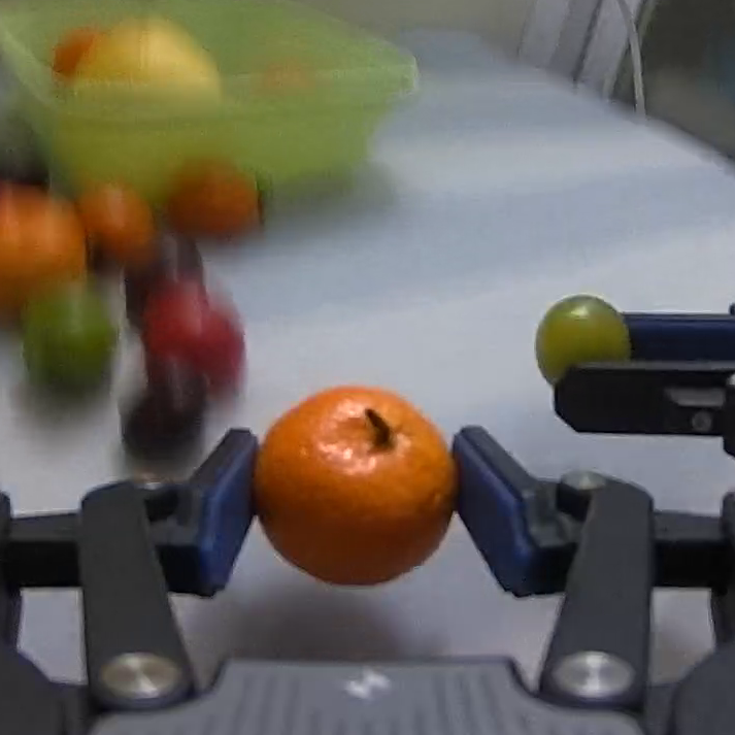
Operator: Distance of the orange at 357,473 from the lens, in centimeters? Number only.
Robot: 12.9
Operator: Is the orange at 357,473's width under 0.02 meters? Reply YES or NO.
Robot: NO
